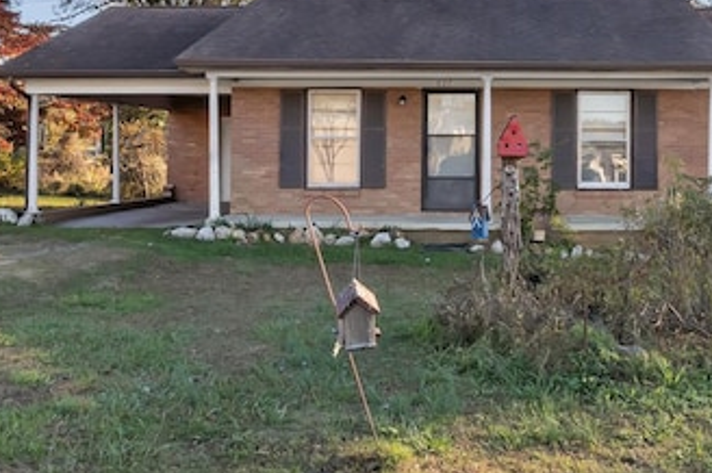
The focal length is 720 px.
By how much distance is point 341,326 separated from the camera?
4.46 meters

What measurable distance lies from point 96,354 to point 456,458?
330cm

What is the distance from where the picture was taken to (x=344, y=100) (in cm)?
1284

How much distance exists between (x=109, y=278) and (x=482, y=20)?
7.72 m

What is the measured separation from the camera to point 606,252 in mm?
6111

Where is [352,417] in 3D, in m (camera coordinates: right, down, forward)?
(0.01, 1.12, 4.75)

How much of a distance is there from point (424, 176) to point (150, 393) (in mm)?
8109

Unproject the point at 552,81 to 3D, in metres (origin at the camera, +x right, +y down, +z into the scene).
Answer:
(3.34, -2.63, 11.64)

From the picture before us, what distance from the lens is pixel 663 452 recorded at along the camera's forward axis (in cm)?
410

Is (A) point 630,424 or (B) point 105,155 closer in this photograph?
(A) point 630,424

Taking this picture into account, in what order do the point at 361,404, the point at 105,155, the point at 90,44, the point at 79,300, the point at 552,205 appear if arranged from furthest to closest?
the point at 105,155, the point at 90,44, the point at 79,300, the point at 552,205, the point at 361,404

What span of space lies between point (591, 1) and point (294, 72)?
6.25 m

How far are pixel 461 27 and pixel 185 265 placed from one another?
629cm

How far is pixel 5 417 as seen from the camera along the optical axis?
4870mm

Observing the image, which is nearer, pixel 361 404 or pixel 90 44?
pixel 361 404

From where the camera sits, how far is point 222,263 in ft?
35.1

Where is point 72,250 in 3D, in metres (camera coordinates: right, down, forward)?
(-3.94, 0.13, 11.31)

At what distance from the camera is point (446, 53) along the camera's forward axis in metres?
11.6

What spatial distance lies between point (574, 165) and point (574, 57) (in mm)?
2013

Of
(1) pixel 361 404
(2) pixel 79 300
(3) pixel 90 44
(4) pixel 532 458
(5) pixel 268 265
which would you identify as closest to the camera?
(4) pixel 532 458

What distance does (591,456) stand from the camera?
13.5ft

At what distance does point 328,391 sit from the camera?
206 inches

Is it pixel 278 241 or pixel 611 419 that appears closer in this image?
pixel 611 419
